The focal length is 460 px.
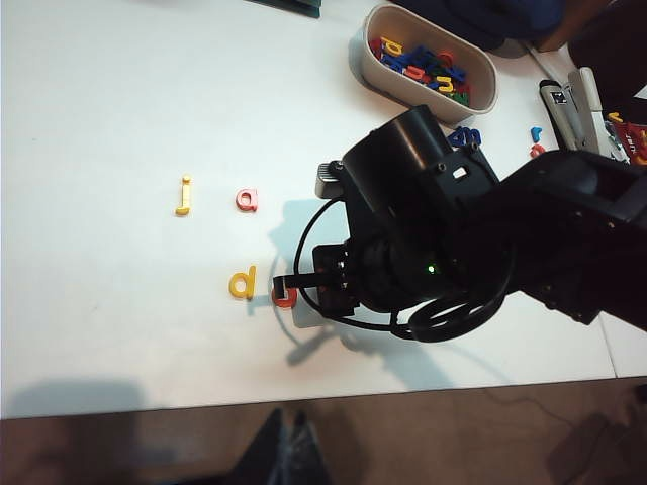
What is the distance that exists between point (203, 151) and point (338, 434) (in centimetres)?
83.0

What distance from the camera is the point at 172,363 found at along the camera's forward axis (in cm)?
39.2

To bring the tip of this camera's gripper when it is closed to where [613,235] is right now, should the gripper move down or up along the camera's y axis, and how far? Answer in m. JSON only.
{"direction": "up", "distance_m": 0.041}

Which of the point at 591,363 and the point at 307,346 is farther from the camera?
the point at 591,363

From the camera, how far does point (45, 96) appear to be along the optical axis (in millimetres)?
438

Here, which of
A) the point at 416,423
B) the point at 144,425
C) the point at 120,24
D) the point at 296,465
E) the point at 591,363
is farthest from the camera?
the point at 416,423

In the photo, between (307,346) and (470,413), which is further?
(470,413)

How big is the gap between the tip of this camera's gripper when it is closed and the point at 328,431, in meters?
1.062

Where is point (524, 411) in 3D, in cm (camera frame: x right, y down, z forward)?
(53.1, 46.5, 127.6)

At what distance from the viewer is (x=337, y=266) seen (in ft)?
1.169

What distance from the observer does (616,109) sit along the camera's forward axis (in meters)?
0.750

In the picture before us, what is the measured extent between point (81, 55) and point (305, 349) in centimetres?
37.1

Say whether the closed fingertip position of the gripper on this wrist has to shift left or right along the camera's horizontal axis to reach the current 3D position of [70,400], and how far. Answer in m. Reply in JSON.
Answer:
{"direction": "left", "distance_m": 0.194}

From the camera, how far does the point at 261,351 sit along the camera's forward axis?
0.420 m

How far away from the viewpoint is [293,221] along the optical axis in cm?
47.9

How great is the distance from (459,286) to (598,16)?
716 mm

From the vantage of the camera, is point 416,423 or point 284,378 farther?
point 416,423

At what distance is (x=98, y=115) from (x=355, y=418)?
90.1 centimetres

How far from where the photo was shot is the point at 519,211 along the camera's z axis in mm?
202

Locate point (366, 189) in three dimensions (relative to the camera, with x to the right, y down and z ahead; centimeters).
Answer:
(2.0, -3.2, 26.6)

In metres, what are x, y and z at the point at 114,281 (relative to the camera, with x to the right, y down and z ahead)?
(-0.188, 0.033, 0.399)

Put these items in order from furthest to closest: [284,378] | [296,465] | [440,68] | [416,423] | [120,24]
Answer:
[416,423] → [440,68] → [120,24] → [284,378] → [296,465]

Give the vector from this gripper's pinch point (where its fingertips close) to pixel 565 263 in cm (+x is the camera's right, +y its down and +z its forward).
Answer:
(10.8, -3.0, 10.0)

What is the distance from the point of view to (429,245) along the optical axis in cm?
25.7

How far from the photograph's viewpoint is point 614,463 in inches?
51.51

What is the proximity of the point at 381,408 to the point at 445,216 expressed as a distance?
98.9cm

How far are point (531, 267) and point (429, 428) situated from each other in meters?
1.064
